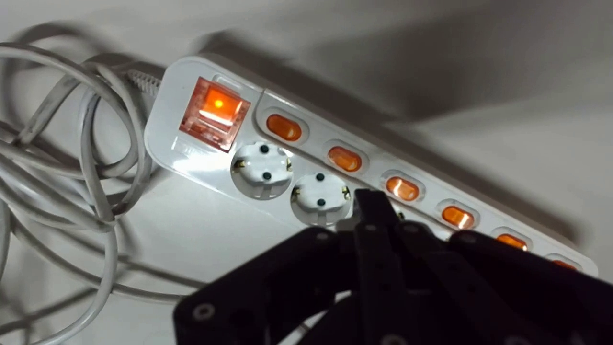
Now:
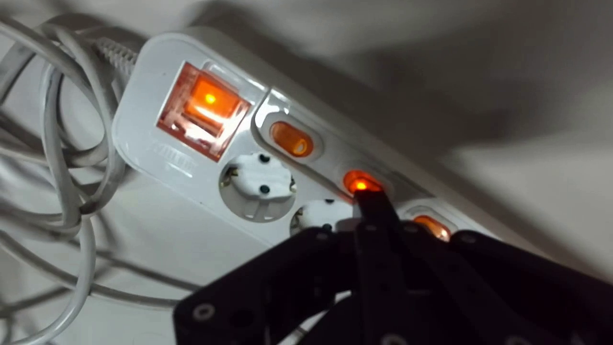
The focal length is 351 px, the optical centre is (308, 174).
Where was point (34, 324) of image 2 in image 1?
[54, 334]
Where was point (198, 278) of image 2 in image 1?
[207, 275]
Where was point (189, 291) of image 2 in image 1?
[199, 289]
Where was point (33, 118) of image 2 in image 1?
[70, 140]
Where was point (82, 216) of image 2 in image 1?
[115, 216]
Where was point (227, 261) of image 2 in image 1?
[232, 257]
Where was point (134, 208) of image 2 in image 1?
[151, 213]
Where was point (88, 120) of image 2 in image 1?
[116, 139]
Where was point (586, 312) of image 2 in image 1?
on the gripper
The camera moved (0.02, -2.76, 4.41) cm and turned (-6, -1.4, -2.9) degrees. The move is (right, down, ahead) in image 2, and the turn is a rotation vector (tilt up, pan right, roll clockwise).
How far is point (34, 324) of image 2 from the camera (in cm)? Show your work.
Match in image 1: (54, 334)
Lens distortion: small
Without the rotation = (54, 334) rotated by (6, 1.4, 2.9) degrees = (70, 277)
Parallax in y = 277 − 324 = -47 px
Pixels from centre = 277 − 174 = 103 px
Depth = (focal length × move down − pixels from centre × move ahead) ÷ parallax = (351 × (-2.76) − 103 × 4.41) ÷ (-47) = (-968.76 − 454.23) ÷ (-47) = -1422.99 ÷ (-47) = 30.3 cm
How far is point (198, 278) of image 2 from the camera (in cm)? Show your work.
Match in image 1: (207, 275)
Lens distortion: small
Without the rotation = (207, 275) rotated by (6, 1.4, 2.9) degrees = (215, 231)
Parallax in y = 231 − 278 = -47 px
Pixels from centre = 231 − 174 = 57 px
Depth = (focal length × move down − pixels from centre × move ahead) ÷ parallax = (351 × (-2.76) − 57 × 4.41) ÷ (-47) = (-968.76 − 251.37) ÷ (-47) = -1220.13 ÷ (-47) = 26.0 cm
